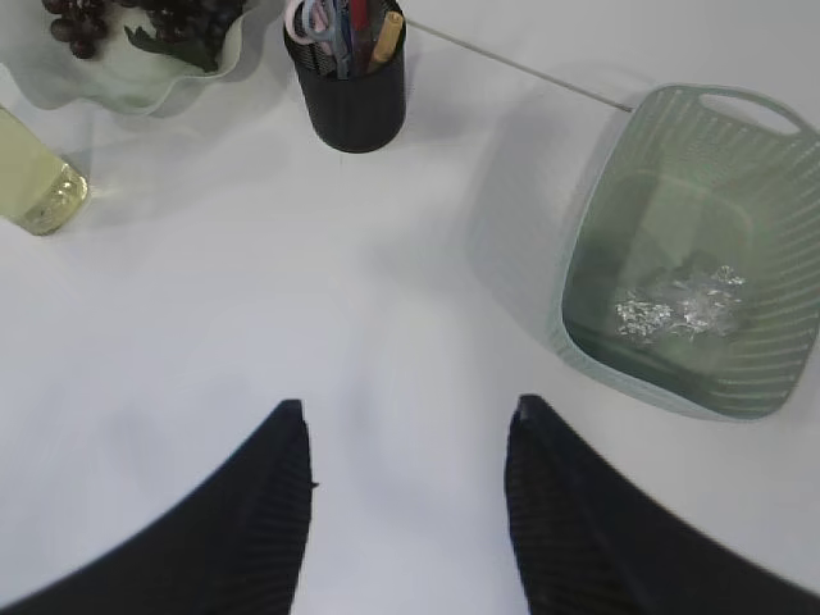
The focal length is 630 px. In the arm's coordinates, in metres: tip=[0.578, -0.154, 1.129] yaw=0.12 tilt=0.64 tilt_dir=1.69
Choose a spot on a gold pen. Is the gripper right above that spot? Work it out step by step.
Gold pen: pixel (393, 22)
Spot straight below the gripper: (398, 416)
Error right in the image ≈ -0.003 m
Error up in the image ≈ 0.246 m
Image right, in the arm's axes = (cos(yaw), sin(yaw)) = (cos(0.12), sin(0.12)) = (0.993, 0.120)
Image up, in the arm's axes = (-sin(yaw), cos(yaw)) = (-0.120, 0.993)
Move = error right × image right + error up × image up = -0.003 × (0.993, 0.120) + 0.246 × (-0.120, 0.993) = (-0.032, 0.244) m
Target = tip + move = (0.578, -0.154) + (-0.032, 0.244) = (0.546, 0.090) m
Distance to move = √((-0.032)² + 0.244²) = 0.246 m
Lined up (within 0.02 m)? 0.246 ≥ 0.02, so no
